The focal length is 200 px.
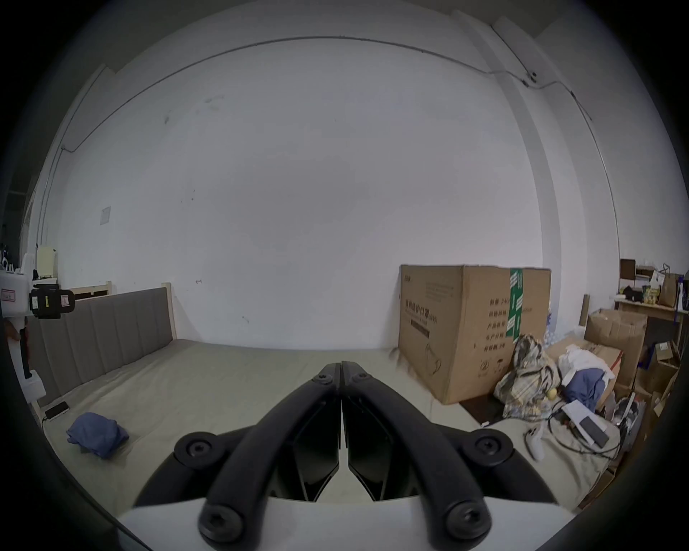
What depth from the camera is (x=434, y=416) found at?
0.531 m

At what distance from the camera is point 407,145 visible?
112.8 centimetres

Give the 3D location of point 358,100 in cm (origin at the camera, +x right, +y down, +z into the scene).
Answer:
(9.6, -123.6, 108.9)

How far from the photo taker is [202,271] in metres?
1.098

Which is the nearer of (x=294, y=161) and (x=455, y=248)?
(x=294, y=161)

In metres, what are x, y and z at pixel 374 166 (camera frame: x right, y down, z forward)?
(0.180, -0.671, 1.127)

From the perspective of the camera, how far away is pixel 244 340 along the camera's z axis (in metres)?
1.135

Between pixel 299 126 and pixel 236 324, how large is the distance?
1.339 m

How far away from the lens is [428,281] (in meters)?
0.814

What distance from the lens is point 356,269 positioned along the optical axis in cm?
115.6

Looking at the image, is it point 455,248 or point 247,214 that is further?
point 455,248

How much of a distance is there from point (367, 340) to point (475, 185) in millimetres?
1306

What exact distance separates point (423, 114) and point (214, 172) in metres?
1.527

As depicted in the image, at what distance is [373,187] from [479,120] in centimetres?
126.9

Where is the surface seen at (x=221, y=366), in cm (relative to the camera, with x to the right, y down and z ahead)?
(-60.5, 44.5, 82.0)

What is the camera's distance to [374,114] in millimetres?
1103

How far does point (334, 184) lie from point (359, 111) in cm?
61.2

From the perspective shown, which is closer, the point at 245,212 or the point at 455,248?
the point at 245,212

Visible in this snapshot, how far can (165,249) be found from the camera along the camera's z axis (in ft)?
3.502

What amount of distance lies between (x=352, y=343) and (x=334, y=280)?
39.1 centimetres

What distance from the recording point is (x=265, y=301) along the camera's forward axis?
1.133 m
